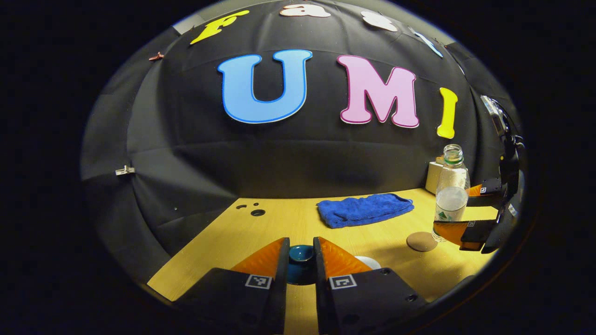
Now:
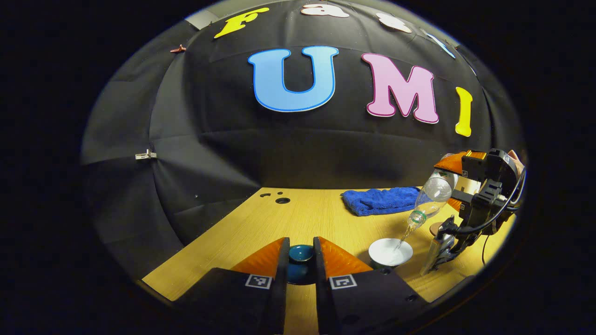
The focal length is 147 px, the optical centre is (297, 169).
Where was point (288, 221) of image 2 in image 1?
[263, 233]
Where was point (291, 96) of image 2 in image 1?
[260, 106]
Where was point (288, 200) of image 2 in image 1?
[264, 212]
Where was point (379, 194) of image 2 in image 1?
[355, 203]
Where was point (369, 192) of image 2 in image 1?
[345, 202]
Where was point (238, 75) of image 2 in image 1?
[208, 85]
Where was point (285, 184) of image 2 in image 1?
[262, 194]
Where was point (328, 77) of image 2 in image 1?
[299, 83]
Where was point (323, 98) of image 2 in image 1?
[293, 107]
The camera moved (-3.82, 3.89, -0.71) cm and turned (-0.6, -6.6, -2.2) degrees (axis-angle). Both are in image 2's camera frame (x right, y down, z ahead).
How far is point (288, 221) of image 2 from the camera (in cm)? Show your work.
In image 1: (263, 233)
Lens distortion: too large to triangulate
Depth ≈ 38.2 cm
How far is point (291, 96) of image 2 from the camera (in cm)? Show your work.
In image 1: (260, 106)
Lens distortion: too large to triangulate
Depth ≈ 42.8 cm
